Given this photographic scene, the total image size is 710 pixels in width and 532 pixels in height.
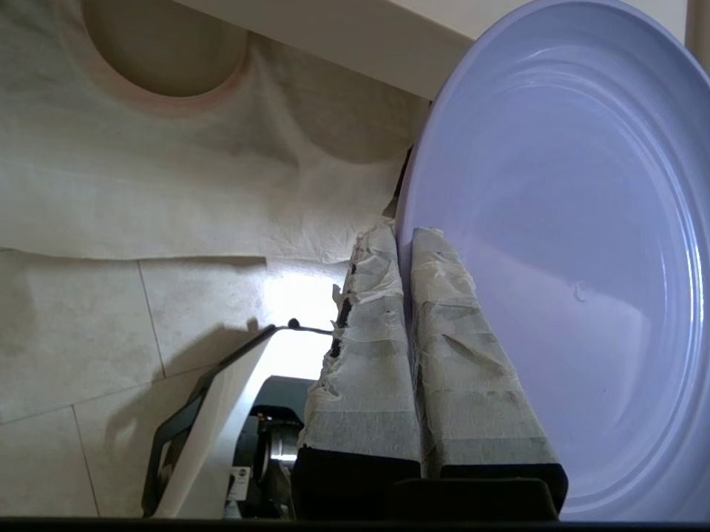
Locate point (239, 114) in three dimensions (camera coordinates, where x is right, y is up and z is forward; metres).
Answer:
(-0.156, 0.207, 0.657)

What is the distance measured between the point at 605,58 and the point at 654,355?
123 mm

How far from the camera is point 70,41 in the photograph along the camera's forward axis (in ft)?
1.854

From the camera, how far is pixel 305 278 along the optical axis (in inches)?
45.44

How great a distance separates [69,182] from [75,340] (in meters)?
0.448

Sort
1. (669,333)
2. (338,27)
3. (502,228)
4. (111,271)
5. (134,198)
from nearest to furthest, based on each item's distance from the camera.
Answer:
(502,228) → (669,333) → (338,27) → (134,198) → (111,271)

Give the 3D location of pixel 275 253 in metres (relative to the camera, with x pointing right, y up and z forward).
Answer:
(-0.129, 0.022, 0.798)

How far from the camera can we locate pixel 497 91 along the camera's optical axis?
16.4cm

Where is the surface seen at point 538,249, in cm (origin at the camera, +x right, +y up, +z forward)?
(7.0, 0.6, 18.0)

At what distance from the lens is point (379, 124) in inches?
28.44

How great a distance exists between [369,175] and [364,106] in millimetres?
102

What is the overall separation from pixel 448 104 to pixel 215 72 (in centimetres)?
57.1

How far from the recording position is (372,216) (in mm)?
775

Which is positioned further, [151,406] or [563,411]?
[151,406]

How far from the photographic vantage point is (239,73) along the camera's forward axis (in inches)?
25.45

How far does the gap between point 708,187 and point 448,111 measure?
137mm

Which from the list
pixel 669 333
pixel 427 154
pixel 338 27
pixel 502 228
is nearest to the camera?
pixel 427 154

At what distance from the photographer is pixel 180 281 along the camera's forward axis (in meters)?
1.046

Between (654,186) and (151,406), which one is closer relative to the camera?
(654,186)

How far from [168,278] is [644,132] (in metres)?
0.991

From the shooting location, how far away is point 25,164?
2.013 feet

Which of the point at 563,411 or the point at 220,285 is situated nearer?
the point at 563,411

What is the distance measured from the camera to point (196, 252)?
768 millimetres
